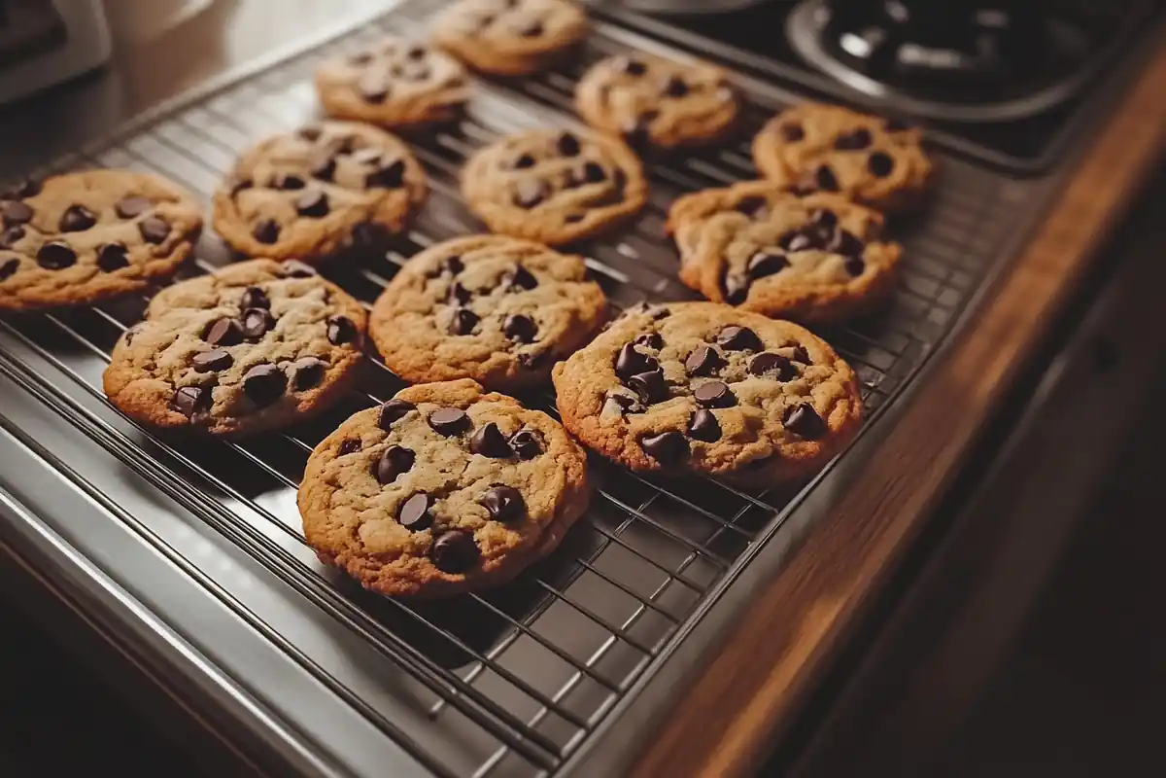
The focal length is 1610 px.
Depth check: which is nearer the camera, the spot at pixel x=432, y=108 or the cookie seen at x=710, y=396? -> The cookie seen at x=710, y=396.
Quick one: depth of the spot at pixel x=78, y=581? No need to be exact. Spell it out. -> Fifteen inches.
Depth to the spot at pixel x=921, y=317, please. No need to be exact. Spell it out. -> Nineteen inches.
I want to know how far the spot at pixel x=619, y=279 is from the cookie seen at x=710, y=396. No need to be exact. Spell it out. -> Three inches.
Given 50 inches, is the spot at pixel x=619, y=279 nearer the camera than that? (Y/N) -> Y.
